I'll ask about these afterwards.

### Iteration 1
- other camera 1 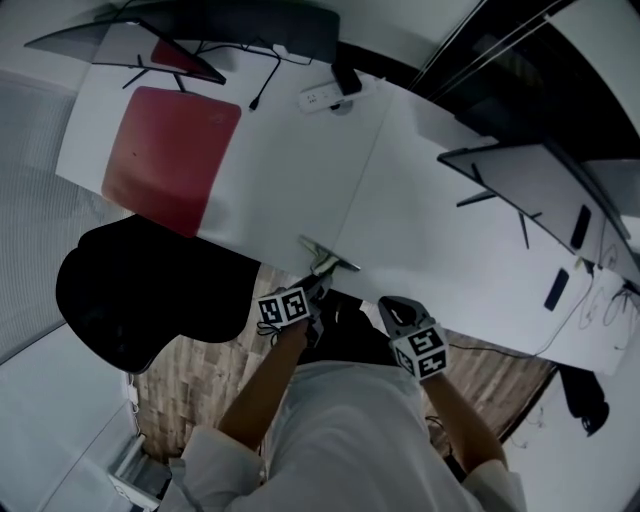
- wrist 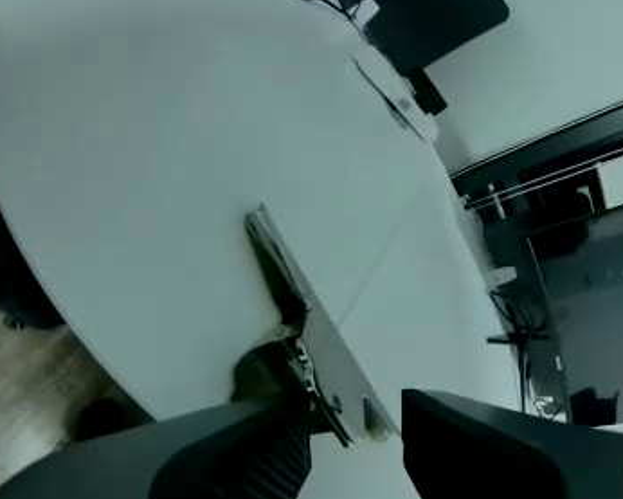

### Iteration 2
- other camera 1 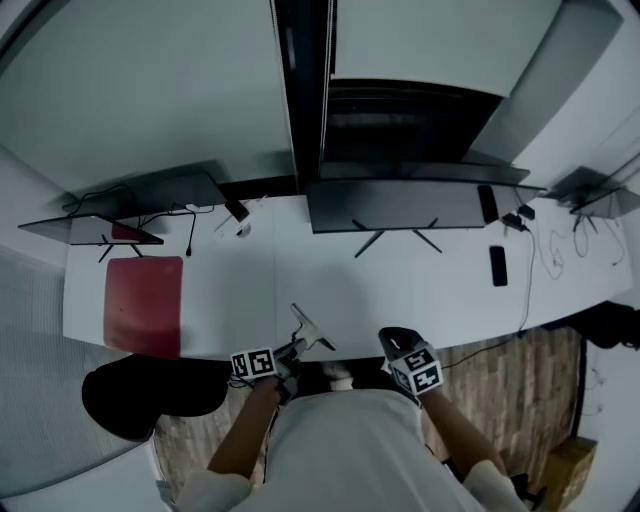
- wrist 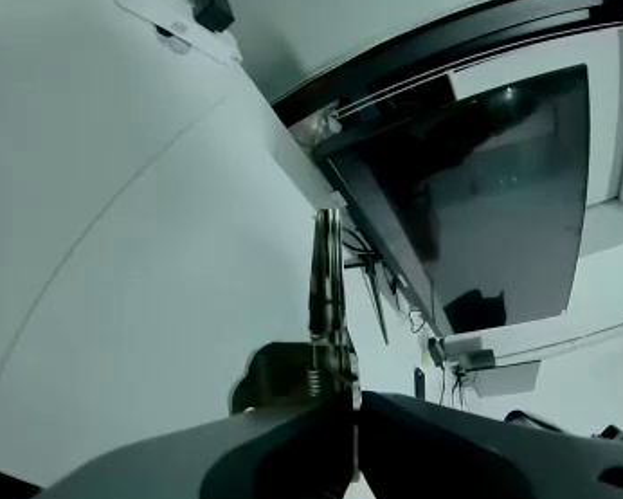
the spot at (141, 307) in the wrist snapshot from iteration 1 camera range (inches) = 4.2
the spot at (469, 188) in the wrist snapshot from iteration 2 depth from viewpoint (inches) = 13.6
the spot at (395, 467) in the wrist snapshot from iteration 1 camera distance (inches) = 6.6
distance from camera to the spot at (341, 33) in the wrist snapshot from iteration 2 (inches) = 20.7
